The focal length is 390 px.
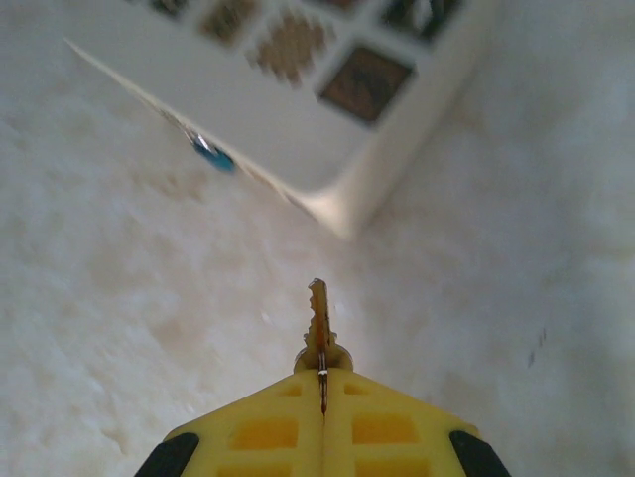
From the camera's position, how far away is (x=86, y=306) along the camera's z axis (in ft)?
1.017

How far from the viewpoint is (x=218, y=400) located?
0.261 meters

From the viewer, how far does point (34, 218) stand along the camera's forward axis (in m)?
0.351

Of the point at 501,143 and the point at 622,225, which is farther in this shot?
the point at 501,143

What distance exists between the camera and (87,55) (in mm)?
260

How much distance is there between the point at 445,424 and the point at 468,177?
217mm

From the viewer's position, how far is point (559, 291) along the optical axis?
0.224 meters

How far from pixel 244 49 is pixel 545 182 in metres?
0.198

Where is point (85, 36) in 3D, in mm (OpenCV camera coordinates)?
(-159, -141, 264)

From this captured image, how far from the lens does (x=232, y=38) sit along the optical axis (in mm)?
226

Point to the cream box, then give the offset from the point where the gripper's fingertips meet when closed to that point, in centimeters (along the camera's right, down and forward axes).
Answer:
(248, 94), offset (-3.8, -11.6, 12.0)

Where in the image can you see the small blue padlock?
(215, 157)

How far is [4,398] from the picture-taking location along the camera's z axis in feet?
1.011

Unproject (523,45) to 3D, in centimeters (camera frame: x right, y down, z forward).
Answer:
(14.3, -13.7, 26.8)

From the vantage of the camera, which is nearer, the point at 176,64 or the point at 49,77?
the point at 176,64

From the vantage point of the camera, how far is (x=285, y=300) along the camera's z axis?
26.7cm

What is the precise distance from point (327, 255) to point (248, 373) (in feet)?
0.311

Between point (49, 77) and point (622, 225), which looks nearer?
point (622, 225)

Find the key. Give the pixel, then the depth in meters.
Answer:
[318,323], 0.087 meters

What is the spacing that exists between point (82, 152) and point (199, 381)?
0.786 ft
